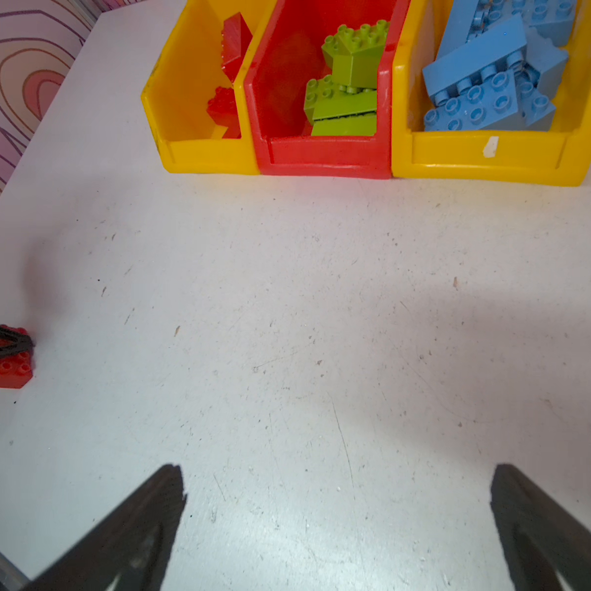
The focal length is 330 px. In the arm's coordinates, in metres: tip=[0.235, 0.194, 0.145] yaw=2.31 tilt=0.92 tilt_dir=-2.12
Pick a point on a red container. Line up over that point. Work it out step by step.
Red container: at (304, 21)
Where the gripper would land: (404, 459)
Offset right in the picture ≈ -0.050 m
Offset up in the picture ≈ 0.342 m
Picture right, in the arm's axes = (cos(yaw), sin(yaw)) = (cos(2.31), sin(2.31)) = (-0.674, 0.739)
Picture up, in the arm's axes = (-sin(yaw), cos(yaw)) = (-0.739, -0.674)
Move = offset right × picture right + offset up × picture up = -0.050 × (-0.674, 0.739) + 0.342 × (-0.739, -0.674) = (-0.219, -0.267) m
Goal = tip + move = (0.235, 0.194) + (-0.219, -0.267) = (0.016, -0.073) m
Distance to move = √((-0.219)² + (-0.267)²) = 0.345 m
Lined up to begin with (within 0.02 m)? 0.345 ≥ 0.02, so no
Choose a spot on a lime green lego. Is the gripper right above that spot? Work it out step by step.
Lime green lego: at (363, 124)
Where the gripper would land: (404, 459)
Offset right in the picture ≈ -0.006 m
Offset up in the picture ≈ 0.228 m
Picture right, in the arm's axes = (cos(yaw), sin(yaw)) = (cos(2.31), sin(2.31)) = (-0.674, 0.739)
Picture up, in the arm's axes = (-sin(yaw), cos(yaw)) = (-0.739, -0.674)
Move = offset right × picture right + offset up × picture up = -0.006 × (-0.674, 0.739) + 0.228 × (-0.739, -0.674) = (-0.164, -0.158) m
Goal = tip + move = (0.235, 0.194) + (-0.164, -0.158) = (0.071, 0.036) m
Distance to move = √((-0.164)² + (-0.158)²) = 0.228 m
Lined up (within 0.02 m)? 0.228 ≥ 0.02, so no
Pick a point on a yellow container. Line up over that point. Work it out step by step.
Yellow container: at (537, 156)
Where the gripper would land: (404, 459)
Offset right in the picture ≈ 0.103 m
Offset up in the picture ≈ 0.160 m
Picture right, in the arm's axes = (cos(yaw), sin(yaw)) = (cos(2.31), sin(2.31)) = (-0.674, 0.739)
Picture up, in the arm's axes = (-sin(yaw), cos(yaw)) = (-0.739, -0.674)
Move = offset right × picture right + offset up × picture up = 0.103 × (-0.674, 0.739) + 0.160 × (-0.739, -0.674) = (-0.188, -0.032) m
Goal = tip + move = (0.235, 0.194) + (-0.188, -0.032) = (0.047, 0.162) m
Distance to move = √((-0.188)² + (-0.032)²) = 0.191 m
Lined up to begin with (within 0.02 m)? 0.191 ≥ 0.02, so no
